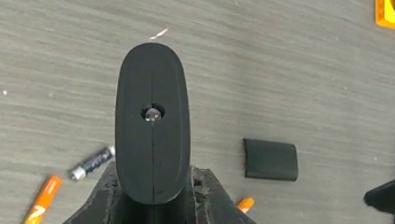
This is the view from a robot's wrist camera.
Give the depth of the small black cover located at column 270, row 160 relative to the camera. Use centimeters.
50.5 centimeters

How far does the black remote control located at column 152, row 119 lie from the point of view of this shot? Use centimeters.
9.8 centimeters

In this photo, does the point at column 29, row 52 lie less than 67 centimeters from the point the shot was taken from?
Yes

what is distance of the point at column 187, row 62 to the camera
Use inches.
19.2 inches

